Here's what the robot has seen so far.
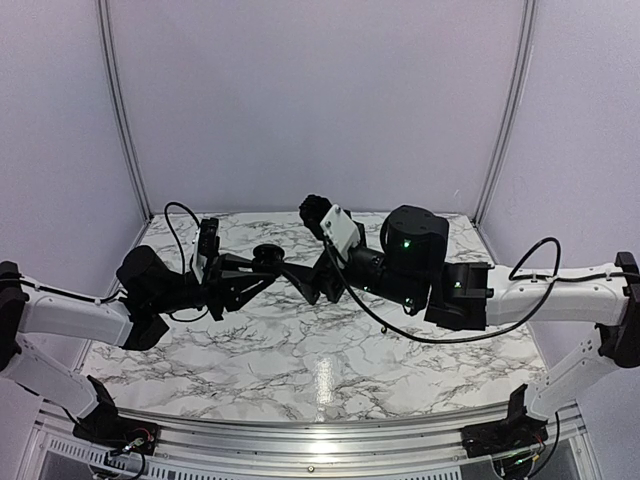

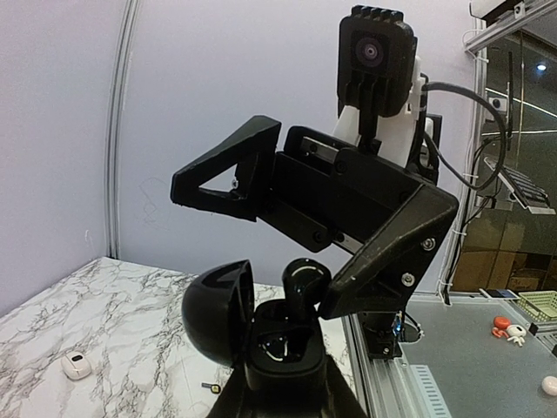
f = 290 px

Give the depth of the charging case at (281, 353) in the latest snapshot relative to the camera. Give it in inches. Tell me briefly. Roughly 2.8 in from the viewpoint.
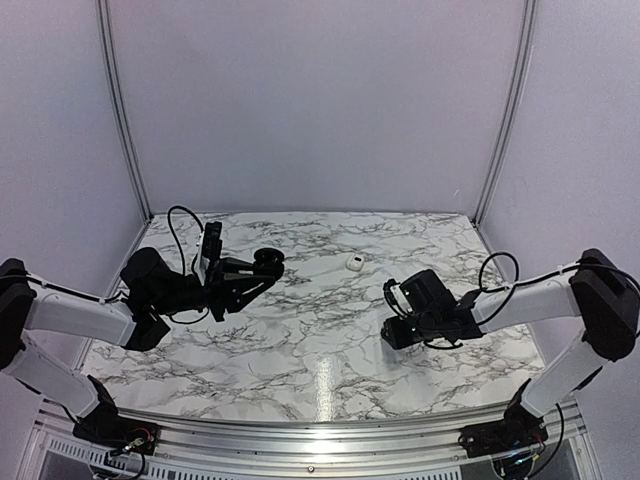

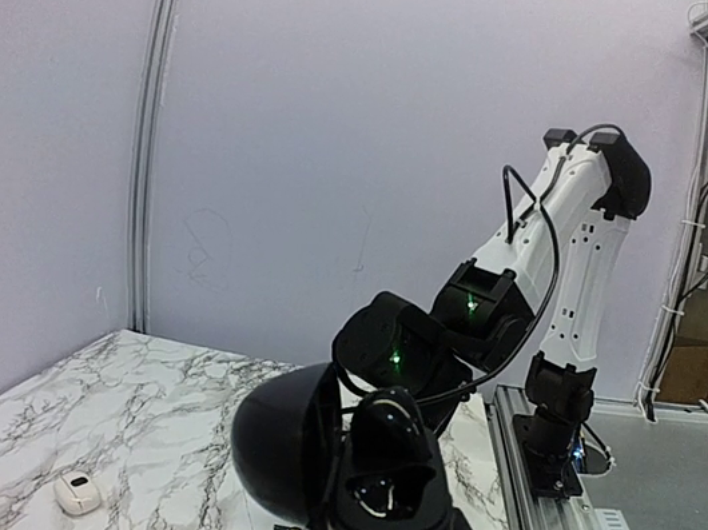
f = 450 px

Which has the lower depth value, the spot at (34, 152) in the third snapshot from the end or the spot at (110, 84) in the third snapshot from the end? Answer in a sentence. The spot at (34, 152) in the third snapshot from the end is closest.
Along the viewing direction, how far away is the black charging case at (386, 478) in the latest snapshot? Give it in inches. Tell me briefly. Roughly 3.0 in from the viewpoint.
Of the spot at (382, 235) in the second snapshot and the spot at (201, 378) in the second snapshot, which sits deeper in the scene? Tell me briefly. The spot at (201, 378) in the second snapshot, I'd say.
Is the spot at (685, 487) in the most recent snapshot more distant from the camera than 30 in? No
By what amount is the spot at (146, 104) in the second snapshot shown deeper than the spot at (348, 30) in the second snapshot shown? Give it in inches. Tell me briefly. Around 24.5 in, I think.
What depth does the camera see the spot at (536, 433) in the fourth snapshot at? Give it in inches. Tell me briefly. About 20.9 in.
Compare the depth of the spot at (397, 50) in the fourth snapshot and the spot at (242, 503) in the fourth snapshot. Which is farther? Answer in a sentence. The spot at (397, 50) in the fourth snapshot is further away.
